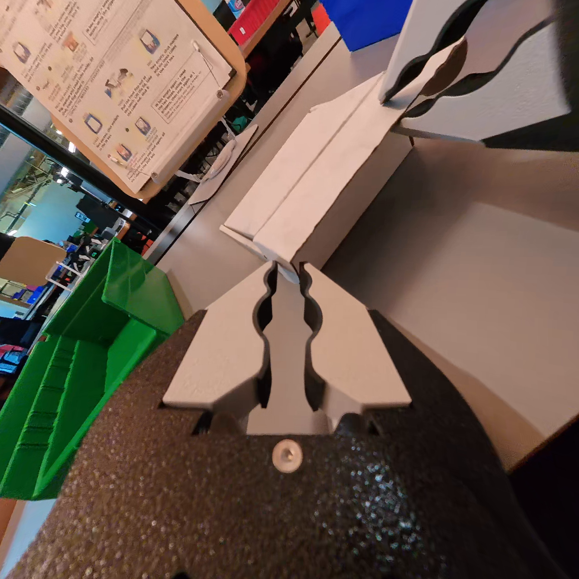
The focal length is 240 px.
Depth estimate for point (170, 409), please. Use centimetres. 6 centimetres
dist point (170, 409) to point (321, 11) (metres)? 3.90 metres
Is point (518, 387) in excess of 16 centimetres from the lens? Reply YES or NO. NO
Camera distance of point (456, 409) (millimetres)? 63 millimetres
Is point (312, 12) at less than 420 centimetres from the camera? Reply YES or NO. YES
